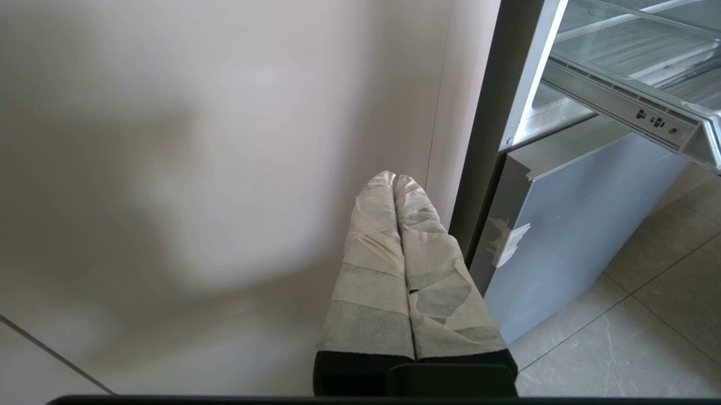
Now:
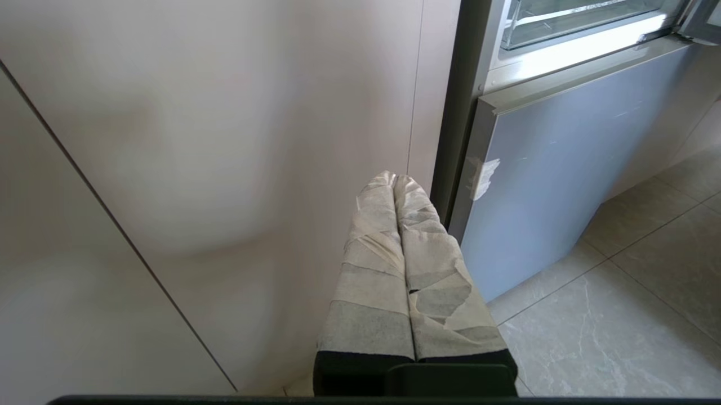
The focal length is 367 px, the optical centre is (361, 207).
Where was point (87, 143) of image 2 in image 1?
out of view
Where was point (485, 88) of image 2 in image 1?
[515, 140]
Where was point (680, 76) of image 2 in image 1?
out of view
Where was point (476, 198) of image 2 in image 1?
[500, 264]
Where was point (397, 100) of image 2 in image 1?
[410, 166]
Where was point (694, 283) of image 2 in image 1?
out of view
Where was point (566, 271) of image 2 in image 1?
[586, 310]
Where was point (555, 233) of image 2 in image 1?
[578, 277]
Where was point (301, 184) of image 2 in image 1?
[291, 273]
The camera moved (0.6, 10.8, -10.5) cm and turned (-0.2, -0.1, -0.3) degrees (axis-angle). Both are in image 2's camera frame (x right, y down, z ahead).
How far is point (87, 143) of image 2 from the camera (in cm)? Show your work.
Same point in image 1: out of view, so can't triangulate
Depth by eye ≈ 33.2 cm
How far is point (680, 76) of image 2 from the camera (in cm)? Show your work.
Same point in image 1: out of view, so can't triangulate
Depth by eye ≈ 83.3 cm
